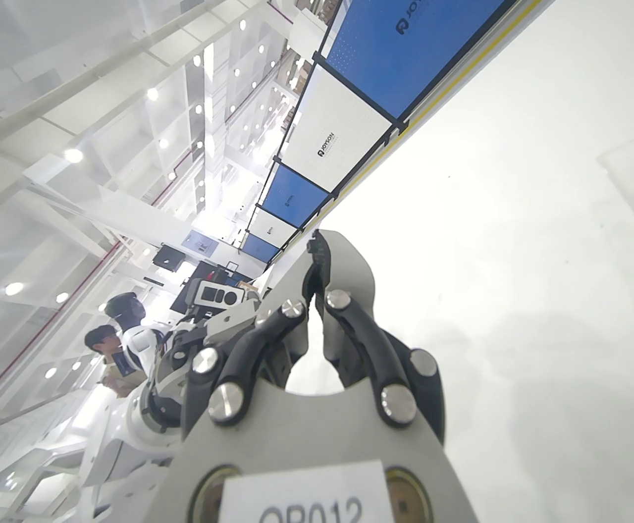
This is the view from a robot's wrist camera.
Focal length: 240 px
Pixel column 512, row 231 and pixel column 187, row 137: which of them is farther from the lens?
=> pixel column 187, row 137
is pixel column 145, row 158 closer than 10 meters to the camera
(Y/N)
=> Y.
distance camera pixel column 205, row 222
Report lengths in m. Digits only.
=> 6.51
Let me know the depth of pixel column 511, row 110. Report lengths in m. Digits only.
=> 0.27
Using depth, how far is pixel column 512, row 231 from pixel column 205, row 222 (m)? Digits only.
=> 7.28
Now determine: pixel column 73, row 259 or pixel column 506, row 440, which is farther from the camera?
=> pixel column 73, row 259
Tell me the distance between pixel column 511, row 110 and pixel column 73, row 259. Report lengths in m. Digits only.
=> 7.92
